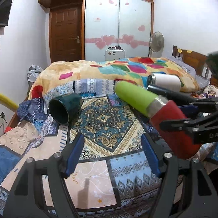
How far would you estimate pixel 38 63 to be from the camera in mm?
1690

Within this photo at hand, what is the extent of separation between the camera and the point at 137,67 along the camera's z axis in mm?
822

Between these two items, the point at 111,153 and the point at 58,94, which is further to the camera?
the point at 58,94

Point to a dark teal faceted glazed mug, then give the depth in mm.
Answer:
[66, 109], 218 mm

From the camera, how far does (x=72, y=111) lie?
0.239 m

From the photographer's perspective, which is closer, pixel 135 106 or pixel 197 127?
pixel 197 127

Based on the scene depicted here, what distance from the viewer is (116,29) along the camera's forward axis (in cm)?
163.1

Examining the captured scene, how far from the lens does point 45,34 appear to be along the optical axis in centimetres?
172.1

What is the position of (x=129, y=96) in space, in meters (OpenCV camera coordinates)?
(0.060, -0.036, 0.287)

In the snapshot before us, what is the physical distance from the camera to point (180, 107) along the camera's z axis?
169 mm

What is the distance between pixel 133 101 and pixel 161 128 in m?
0.138

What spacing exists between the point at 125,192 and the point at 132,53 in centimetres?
235.2

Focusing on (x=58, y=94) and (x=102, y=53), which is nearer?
(x=58, y=94)

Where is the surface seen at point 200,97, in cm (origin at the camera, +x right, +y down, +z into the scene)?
(92.7, -11.4, 73.0)

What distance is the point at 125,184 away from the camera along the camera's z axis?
12.9 centimetres

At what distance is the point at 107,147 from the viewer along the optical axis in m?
0.195

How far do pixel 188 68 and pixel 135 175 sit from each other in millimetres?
1406

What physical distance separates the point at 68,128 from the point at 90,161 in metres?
0.109
